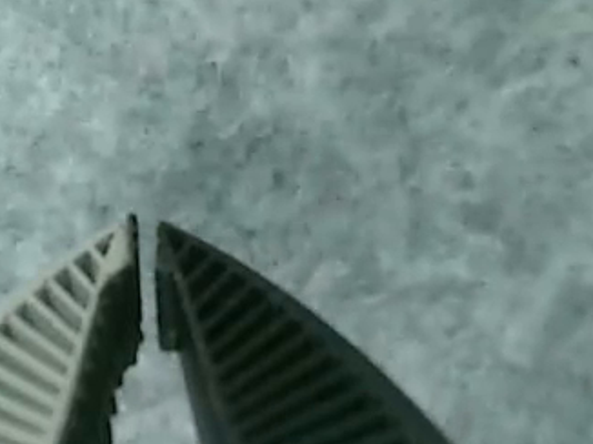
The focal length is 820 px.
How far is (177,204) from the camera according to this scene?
0.123 m

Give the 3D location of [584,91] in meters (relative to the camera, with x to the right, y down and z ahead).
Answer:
(0.043, -0.020, 0.127)

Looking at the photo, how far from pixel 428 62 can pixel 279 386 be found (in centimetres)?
5.5

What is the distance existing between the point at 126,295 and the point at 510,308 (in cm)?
6.3

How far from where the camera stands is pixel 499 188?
0.426 ft

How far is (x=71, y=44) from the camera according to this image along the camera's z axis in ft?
0.371

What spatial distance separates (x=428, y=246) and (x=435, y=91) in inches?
0.96

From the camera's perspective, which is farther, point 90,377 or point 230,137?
point 230,137

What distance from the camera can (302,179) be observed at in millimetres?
125

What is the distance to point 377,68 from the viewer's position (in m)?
0.121

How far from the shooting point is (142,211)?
12.3 centimetres

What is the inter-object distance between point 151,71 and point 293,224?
0.032 metres

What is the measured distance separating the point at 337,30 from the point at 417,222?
33 millimetres

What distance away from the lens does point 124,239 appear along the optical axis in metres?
0.115

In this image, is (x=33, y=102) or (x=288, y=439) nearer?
(x=288, y=439)

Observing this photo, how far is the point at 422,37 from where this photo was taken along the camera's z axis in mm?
121

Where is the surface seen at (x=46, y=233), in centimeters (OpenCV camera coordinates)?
(-3.8, 0.2, 12.2)

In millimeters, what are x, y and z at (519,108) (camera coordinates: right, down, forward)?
(33, -17, 126)

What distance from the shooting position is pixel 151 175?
0.121 metres

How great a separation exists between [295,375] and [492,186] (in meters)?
0.051

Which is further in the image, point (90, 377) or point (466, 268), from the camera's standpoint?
point (466, 268)
